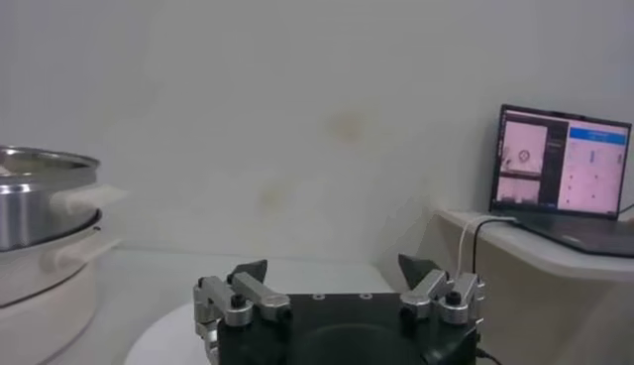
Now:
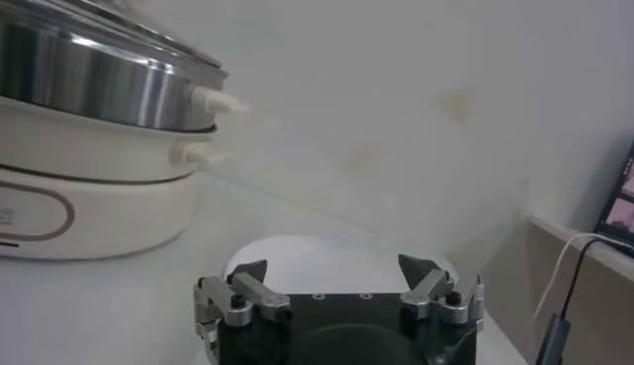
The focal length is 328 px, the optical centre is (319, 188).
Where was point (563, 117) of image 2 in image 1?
[438, 117]
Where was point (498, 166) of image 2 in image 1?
[397, 172]
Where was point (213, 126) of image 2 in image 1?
[96, 215]
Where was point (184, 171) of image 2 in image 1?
[69, 271]
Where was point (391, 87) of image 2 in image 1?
[282, 125]
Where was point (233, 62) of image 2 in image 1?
[124, 135]
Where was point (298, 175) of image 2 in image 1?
[216, 226]
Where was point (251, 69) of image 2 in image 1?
[143, 138]
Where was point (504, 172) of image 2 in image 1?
[404, 176]
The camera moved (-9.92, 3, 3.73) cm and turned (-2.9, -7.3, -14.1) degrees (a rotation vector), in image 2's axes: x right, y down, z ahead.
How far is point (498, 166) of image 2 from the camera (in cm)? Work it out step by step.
Match in image 1: (397, 172)
Lens distortion: small
With the camera's turn undone = (397, 172) rotated by (2.9, 7.3, 14.1) degrees = (446, 180)
Shift in x = 446 - 498 = -52 px
Pixels from centre = 446 - 319 = 127 px
Depth = (focal length * move right - pixels from centre * move ahead) / shift = (328 * (-9.92) - 127 * 3.73) / (-52) = (-3253.76 - 473.71) / (-52) = -3727.47 / (-52) = 71.7 cm
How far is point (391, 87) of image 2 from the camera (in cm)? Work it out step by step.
Match in image 1: (282, 125)
Lens distortion: small
With the camera's turn undone = (282, 125) rotated by (2.9, 7.3, 14.1) degrees = (342, 106)
Shift in x = 342 - 391 = -49 px
Pixels from centre = 342 - 319 = 23 px
Depth = (focal length * move right - pixels from centre * move ahead) / shift = (328 * (-9.92) - 23 * 3.73) / (-49) = (-3253.76 - 85.79) / (-49) = -3339.55 / (-49) = 68.2 cm
